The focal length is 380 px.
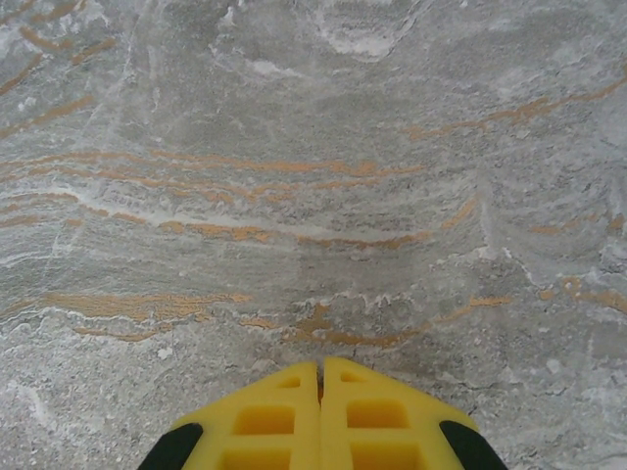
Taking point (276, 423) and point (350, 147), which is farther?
point (350, 147)

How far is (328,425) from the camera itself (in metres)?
0.063

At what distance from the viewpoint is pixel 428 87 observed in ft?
0.321

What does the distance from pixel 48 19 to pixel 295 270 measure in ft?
0.335

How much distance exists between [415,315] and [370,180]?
0.117 feet

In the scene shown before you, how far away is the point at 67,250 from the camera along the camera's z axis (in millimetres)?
105

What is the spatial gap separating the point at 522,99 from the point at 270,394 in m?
0.092

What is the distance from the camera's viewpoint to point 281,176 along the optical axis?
100 mm

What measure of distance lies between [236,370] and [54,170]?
0.076m

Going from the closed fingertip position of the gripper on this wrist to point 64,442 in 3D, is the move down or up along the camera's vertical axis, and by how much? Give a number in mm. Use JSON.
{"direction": "down", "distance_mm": 20}

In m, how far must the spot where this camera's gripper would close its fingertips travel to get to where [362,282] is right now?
0.026

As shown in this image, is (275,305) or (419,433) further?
(275,305)

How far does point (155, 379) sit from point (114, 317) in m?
0.020

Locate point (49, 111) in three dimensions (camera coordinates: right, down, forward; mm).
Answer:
(-76, -35, 108)

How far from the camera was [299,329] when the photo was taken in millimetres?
97

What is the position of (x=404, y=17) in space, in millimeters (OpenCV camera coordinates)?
(23, -57, 100)

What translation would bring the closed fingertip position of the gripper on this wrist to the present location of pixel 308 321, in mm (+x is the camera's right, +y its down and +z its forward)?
(-3, -13, 4)

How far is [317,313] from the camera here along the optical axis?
0.097m

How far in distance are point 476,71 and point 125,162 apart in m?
0.096

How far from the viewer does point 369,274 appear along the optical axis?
0.097 metres

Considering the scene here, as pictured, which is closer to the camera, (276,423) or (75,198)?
(276,423)

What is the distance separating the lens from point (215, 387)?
9.9 cm

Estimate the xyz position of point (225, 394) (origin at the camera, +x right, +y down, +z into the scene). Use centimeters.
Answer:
(-2.3, 4.1, 9.8)

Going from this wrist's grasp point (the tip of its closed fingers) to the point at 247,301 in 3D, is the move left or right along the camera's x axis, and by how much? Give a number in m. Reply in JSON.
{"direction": "left", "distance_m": 0.019}

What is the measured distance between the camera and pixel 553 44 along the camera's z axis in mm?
95
